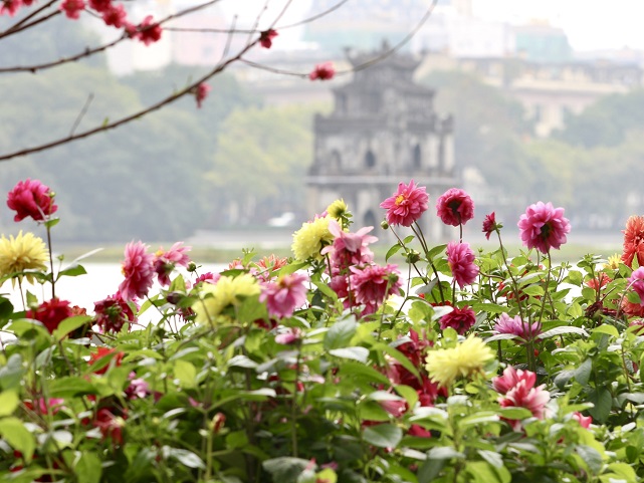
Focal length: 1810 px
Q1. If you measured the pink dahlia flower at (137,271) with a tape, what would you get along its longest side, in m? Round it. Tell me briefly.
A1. 0.1 m.

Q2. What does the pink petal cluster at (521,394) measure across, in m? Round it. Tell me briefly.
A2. roughly 0.1 m

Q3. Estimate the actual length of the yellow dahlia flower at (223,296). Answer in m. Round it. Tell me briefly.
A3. Probably 0.1 m.

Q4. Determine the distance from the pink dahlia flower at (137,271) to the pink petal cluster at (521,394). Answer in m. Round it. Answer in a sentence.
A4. They're about 0.8 m apart.

